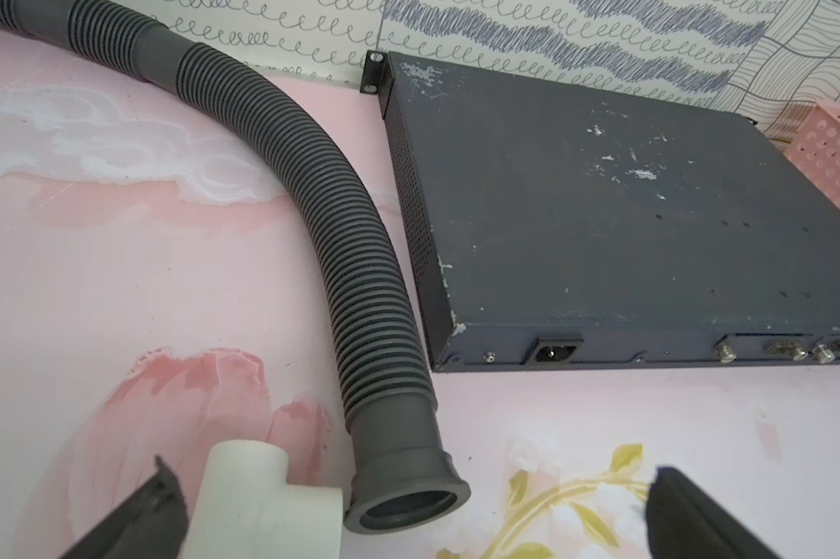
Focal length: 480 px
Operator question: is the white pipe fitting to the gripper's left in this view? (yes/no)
Yes
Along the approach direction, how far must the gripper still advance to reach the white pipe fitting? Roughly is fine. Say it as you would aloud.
Fifty-two millimetres
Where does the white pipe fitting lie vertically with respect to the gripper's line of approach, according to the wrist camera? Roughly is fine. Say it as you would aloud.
Down ninety-six millimetres
